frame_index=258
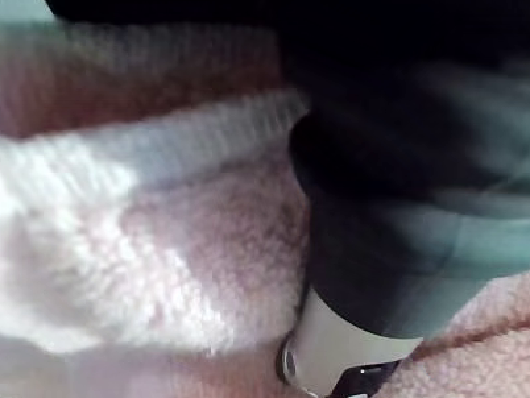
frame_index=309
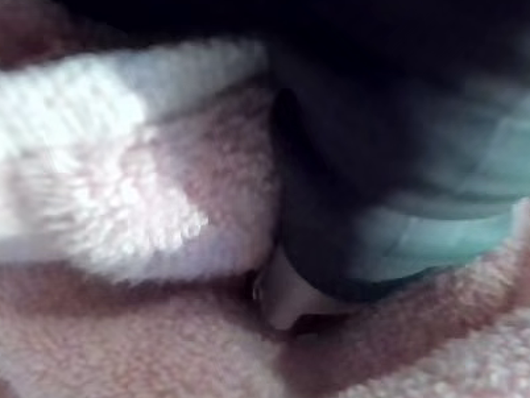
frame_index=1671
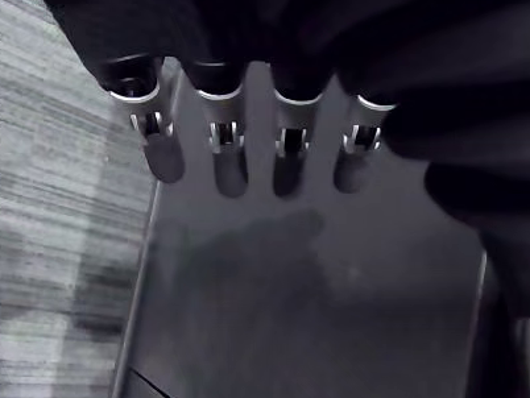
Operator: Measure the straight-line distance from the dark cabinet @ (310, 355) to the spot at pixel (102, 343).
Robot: 52.7 cm.
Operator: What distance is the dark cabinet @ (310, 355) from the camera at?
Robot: 18.1 cm.
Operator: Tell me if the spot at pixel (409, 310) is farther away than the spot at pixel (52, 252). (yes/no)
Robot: No.
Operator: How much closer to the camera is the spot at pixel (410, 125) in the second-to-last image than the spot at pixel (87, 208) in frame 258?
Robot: 2.8 cm.
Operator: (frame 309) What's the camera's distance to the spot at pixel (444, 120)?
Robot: 5.8 cm.
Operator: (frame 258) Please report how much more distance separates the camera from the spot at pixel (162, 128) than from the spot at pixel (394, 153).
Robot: 3.4 cm.
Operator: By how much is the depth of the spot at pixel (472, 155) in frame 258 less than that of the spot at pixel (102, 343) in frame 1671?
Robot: 56.1 cm.
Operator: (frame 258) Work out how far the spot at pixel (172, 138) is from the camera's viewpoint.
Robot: 8.7 cm.
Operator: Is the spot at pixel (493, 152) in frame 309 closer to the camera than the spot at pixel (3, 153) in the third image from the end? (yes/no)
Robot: Yes.
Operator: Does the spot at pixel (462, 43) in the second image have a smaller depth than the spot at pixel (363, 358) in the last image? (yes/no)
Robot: Yes.
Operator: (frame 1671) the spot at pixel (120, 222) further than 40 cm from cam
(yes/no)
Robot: Yes.
